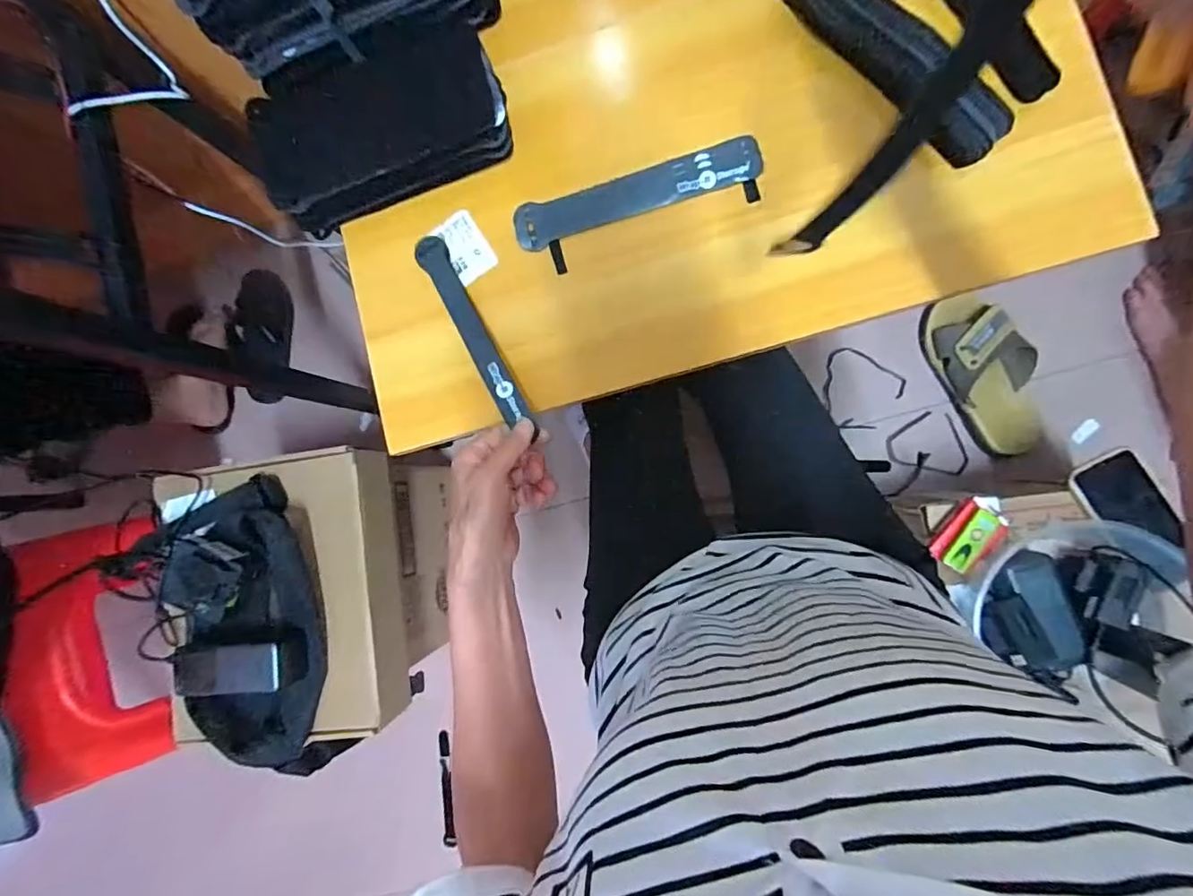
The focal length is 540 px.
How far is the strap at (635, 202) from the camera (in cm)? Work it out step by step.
Opposite edges: (518, 244), (763, 169)
Real span across the line of sight ≈ 20.7 cm
Span in the image = √((763 - 518)² + (244 - 169)²) = 256 px
Distance = focal length · real span / span in the image = 540 · 20.7 / 256 = 43.7 cm
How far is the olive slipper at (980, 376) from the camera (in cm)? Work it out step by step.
Opposite edges: (942, 299), (1031, 450)
Real span across the line of sight ≈ 26.2 cm
Span in the image = √((1031 - 942)² + (450 - 299)²) = 175 px
Distance = focal length · real span / span in the image = 540 · 26.2 / 175 = 80.8 cm
